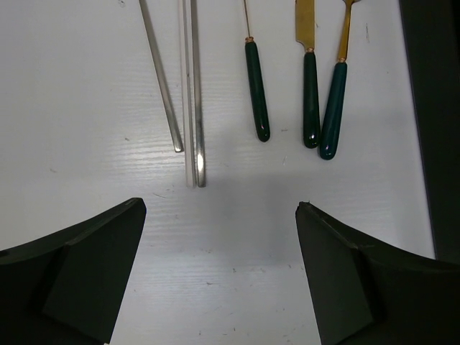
[request] If the goal is to get the knife at (309, 65) farther from the photo's vertical midline, should I tap its right or left side?
[reply] Left.
[request] Which half of the photo could you skip when looking for the knife at (309, 65), right or left?
[reply] Left.
